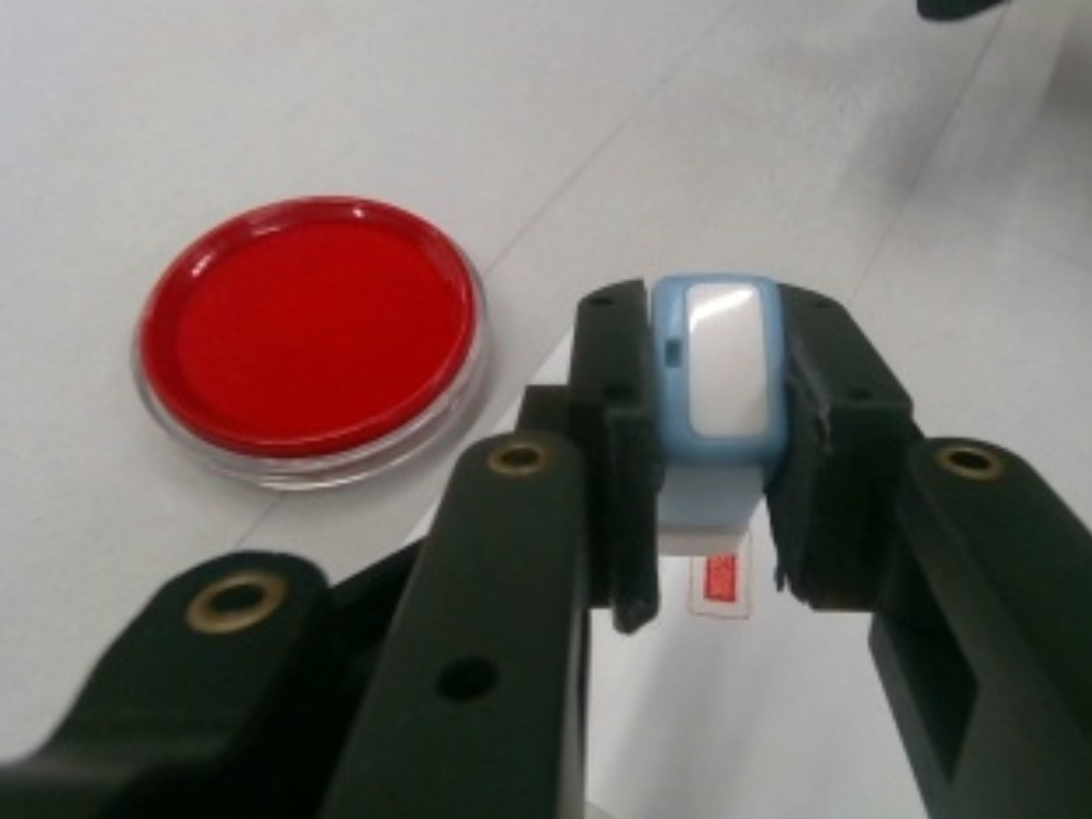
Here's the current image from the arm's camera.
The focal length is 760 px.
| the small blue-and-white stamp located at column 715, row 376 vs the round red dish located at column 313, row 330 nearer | The small blue-and-white stamp. |
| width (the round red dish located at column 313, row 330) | 74 millimetres. |
